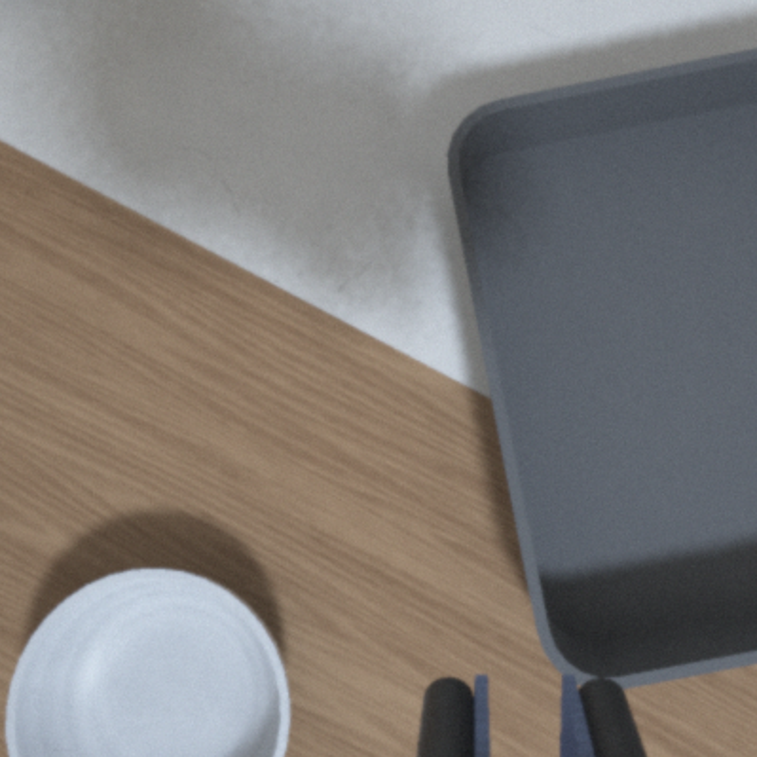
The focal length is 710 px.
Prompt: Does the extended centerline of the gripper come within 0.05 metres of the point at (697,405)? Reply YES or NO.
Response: NO.

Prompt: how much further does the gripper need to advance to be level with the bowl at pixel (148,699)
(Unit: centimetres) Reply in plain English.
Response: Along the tool axis, the bowl at pixel (148,699) sits beyond the tool tip by 13.1 centimetres.

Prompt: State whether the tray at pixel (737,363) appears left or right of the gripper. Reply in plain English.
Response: For alignment with the tray at pixel (737,363), the direction of travel is right.

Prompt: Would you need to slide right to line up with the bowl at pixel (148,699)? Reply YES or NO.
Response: NO.

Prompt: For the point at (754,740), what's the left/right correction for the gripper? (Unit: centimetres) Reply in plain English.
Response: The side-to-side move that centers the gripper on the point at (754,740) is 9.1 centimetres to the right.

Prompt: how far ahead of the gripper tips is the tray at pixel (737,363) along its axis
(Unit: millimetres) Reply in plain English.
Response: Along where the gripper points, the separation between its tips and the tray at pixel (737,363) is 150 millimetres.

